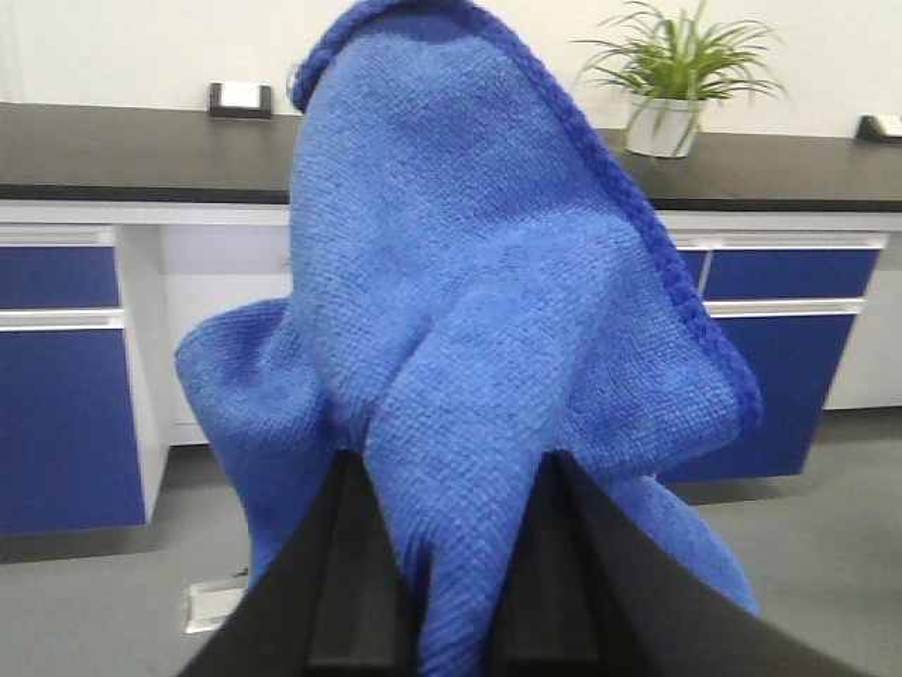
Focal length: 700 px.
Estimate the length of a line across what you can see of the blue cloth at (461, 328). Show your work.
Physical size ≈ 9.7 cm
Edge pixels: (185, 391), (691, 276)
Size in the image = √((691 − 185)² + (391 − 276)²) = 519 px
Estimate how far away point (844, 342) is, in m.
1.596
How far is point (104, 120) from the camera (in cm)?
158.1
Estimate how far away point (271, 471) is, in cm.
12.3
